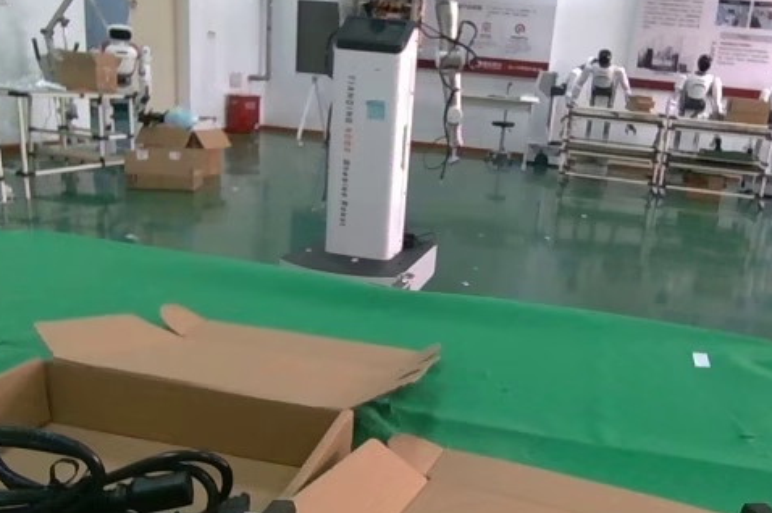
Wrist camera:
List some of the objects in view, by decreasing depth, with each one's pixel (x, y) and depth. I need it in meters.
- red box: [243, 112]; 6.994 m
- metal rack: [580, 157]; 6.265 m
- white humanoid robot: [604, 76]; 6.085 m
- white humanoid robot: [698, 92]; 5.909 m
- brown cardboard carton: [740, 110]; 5.852 m
- brown cardboard carton: [163, 157]; 4.951 m
- brown cardboard carton: [79, 71]; 4.768 m

